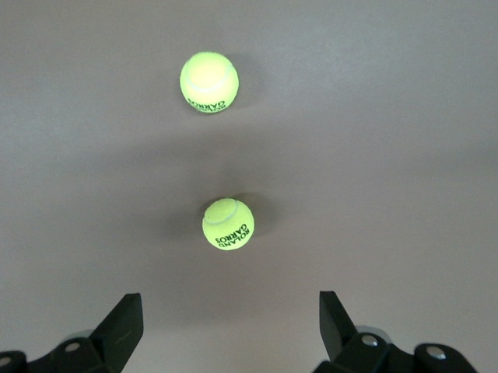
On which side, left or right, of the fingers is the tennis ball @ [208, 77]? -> left
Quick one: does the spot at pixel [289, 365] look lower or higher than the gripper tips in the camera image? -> lower
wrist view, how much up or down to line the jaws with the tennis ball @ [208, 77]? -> 6.3 in up
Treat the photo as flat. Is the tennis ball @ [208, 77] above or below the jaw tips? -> above
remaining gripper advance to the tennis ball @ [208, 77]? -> 7.1 in
